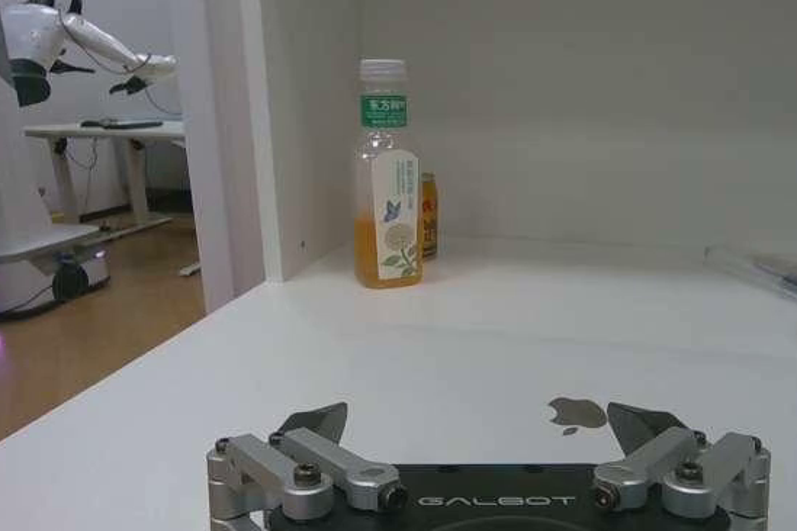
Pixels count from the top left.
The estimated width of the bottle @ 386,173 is 5.9 centimeters.
